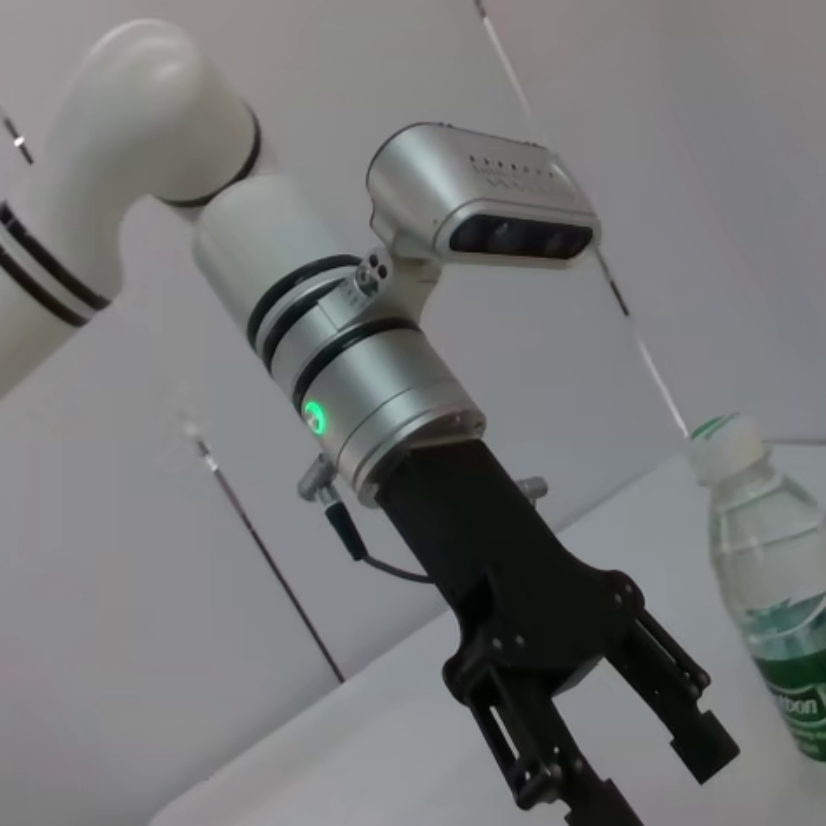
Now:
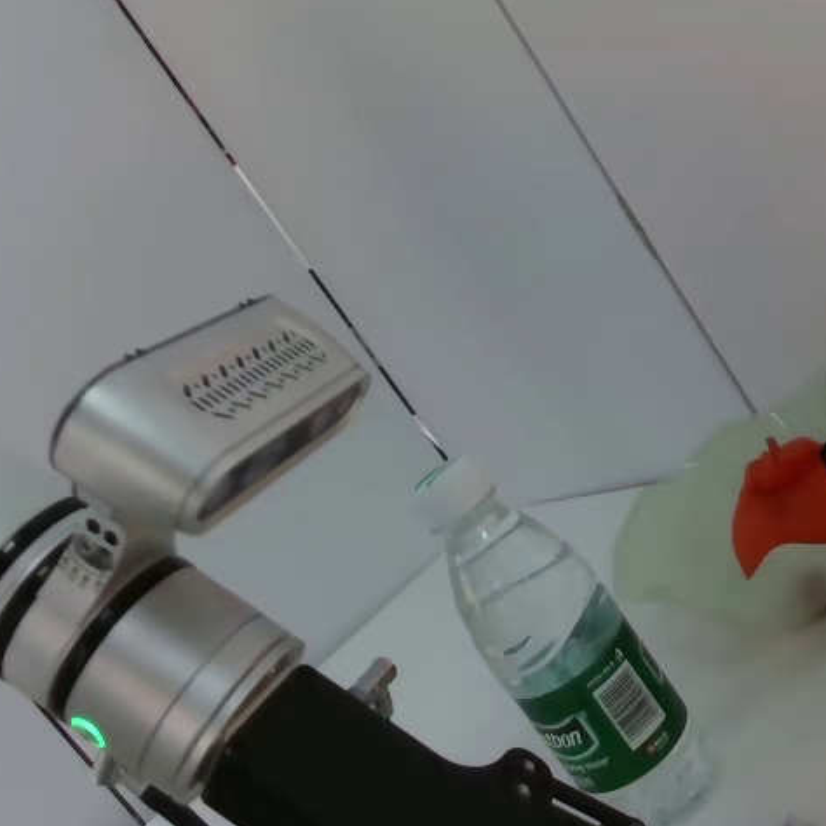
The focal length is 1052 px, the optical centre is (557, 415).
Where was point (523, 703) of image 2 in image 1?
[762, 662]
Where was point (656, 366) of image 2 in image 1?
out of view
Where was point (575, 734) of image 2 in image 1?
[812, 703]
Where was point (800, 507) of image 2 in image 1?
out of view
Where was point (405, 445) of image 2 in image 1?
[627, 365]
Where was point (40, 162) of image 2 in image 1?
[332, 47]
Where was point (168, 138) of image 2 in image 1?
[449, 34]
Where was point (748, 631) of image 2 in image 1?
out of view
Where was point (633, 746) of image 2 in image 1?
out of view
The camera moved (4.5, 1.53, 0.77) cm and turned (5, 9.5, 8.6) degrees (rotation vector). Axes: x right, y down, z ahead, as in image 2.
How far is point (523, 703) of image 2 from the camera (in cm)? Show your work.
In image 1: (762, 662)
Lens distortion: small
With the camera's turn undone = (762, 662) rotated by (-5, -9.5, -8.6) degrees = (630, 734)
Parallax in x = 630 - 523 = 107 px
Pixels from centre = 630 - 557 = 73 px
Depth = (focal length * move right - pixels from centre * move ahead) / parallax = (1052 * 4.5 - 73 * 0.77) / 107 = (4734 - 56.21) / 107 = 4677.79 / 107 = 43.7 cm
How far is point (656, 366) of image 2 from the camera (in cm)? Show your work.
In image 1: out of view, so can't triangulate
Depth ~ 75.9 cm
